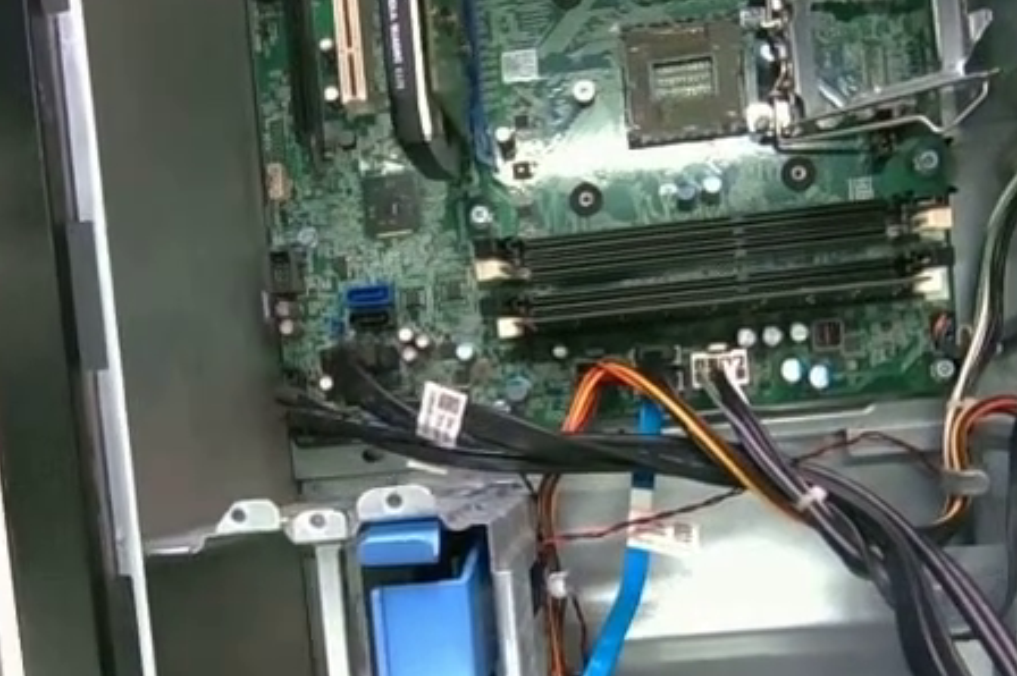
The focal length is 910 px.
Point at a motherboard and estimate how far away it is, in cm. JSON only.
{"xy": [568, 141], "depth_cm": 32.7}
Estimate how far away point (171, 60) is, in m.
0.269
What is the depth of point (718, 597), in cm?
34.6
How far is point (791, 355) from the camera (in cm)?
31.7
